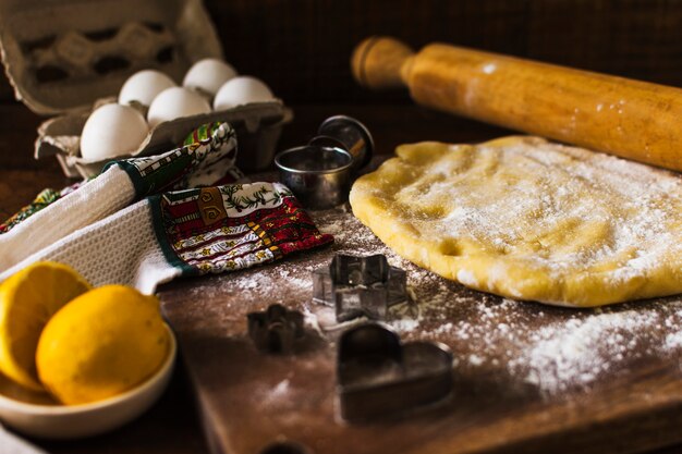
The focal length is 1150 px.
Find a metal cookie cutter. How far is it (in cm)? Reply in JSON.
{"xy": [389, 373], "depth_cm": 61.0}
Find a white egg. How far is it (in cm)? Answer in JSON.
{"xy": [112, 132], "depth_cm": 82.1}
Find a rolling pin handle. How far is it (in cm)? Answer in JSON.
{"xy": [381, 62], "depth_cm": 105.2}
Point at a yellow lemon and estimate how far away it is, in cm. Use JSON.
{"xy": [101, 344], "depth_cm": 59.9}
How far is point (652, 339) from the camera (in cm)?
65.5
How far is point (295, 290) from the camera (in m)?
0.701
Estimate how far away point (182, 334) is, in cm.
65.9
